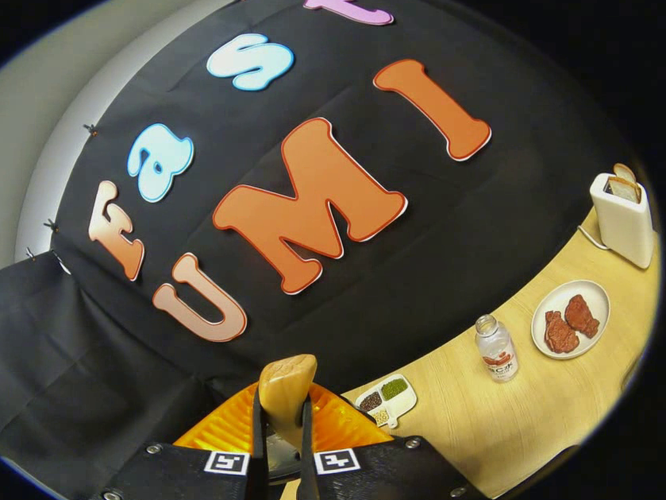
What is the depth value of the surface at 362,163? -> Around 518mm.
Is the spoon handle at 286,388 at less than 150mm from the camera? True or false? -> True.
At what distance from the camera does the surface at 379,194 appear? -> Around 536mm.
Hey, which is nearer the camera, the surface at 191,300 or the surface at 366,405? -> The surface at 366,405.
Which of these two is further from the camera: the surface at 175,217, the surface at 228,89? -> The surface at 175,217.
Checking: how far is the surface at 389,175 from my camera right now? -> Around 524mm.
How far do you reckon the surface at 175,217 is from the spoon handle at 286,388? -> Around 637mm.
